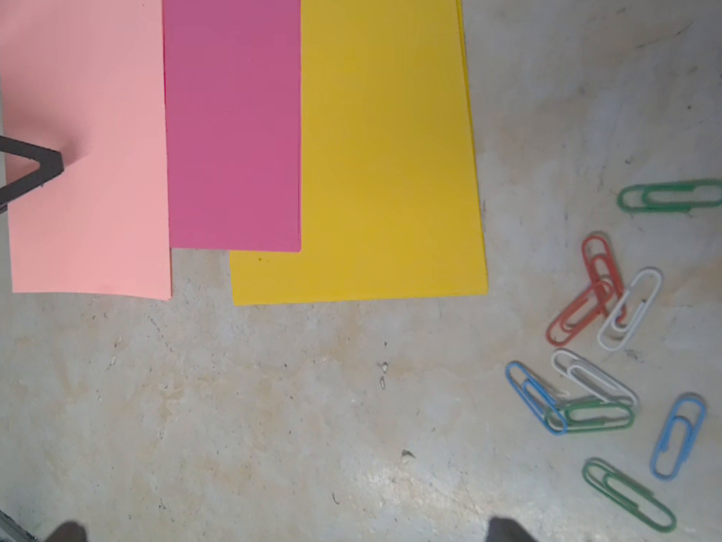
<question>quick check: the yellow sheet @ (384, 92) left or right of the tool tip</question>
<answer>Relative to the end effector, the yellow sheet @ (384, 92) falls on the right.</answer>
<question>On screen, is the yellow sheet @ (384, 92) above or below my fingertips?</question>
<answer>The yellow sheet @ (384, 92) appears above the fingertips in the image.</answer>
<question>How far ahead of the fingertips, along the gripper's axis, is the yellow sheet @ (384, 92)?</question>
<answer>Only counting the approach direction, the yellow sheet @ (384, 92) is forward of the fingertip plane by 16.1 cm.</answer>
